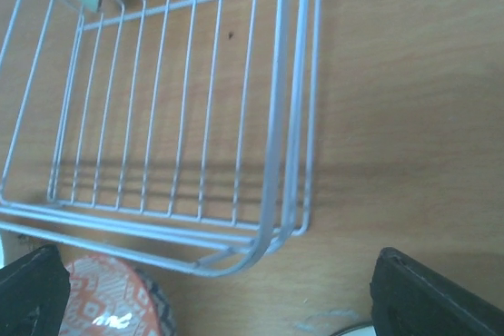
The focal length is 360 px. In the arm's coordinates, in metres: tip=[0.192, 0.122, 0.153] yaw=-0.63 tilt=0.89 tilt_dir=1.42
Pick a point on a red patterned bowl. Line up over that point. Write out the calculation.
Red patterned bowl: at (106, 313)
Spot straight below the gripper: (341, 259)
Gap right in the picture ≈ -0.147 m
Gap up in the picture ≈ -0.036 m
Picture right, in the arm's axes = (cos(yaw), sin(yaw)) = (cos(-0.63), sin(-0.63)) = (0.808, -0.589)
Picture up, in the arm's axes = (-sin(yaw), cos(yaw)) = (0.589, 0.808)
Move = gap right * picture right + gap up * picture up = -0.147 * (0.808, -0.589) + (-0.036) * (0.589, 0.808) = (-0.140, 0.057) m
Goal = tip + move = (0.192, 0.122) + (-0.140, 0.057) = (0.052, 0.179) m
Distance to move = sqrt((-0.140)^2 + 0.057^2) = 0.151 m
Lined up before the move (within 0.02 m)? 0.151 >= 0.02, so no
